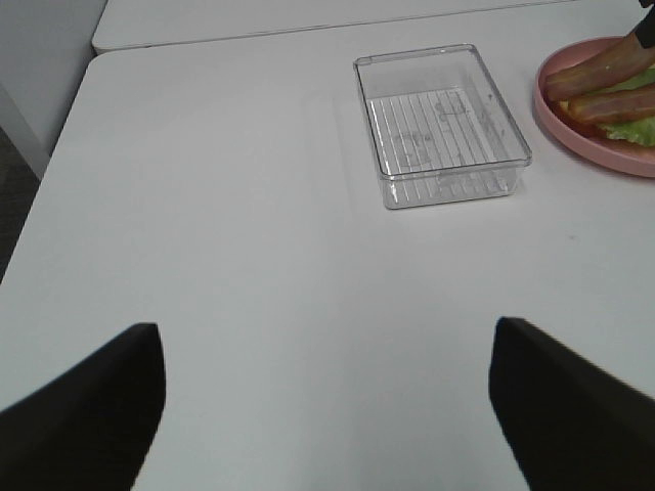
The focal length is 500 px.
**Is the distance from the camera to the spot at pixel <59, 333> greater than the distance to the spot at pixel <569, 179>? True or false?**
false

**Report the depth value at the spot at pixel <295, 399>. Answer in inches. Just the number.**
14.3

**For this image, determine the depth of the spot at pixel <411, 292>. Answer in inches. Just the number.**
16.4

**From this vantage point, how far off is the spot at pixel <201, 28> in inches? Just the number.**
28.4

**I want to know how far the spot at pixel <223, 296> is from the camera. Answer in inches. Just the number.**
16.8

**How far are the spot at pixel <411, 292> and the spot at pixel <223, 296> from each other in inches? Just the number.**
6.2

**Report the depth value at the spot at pixel <606, 239>. Answer in inches. Just the number.**
17.2

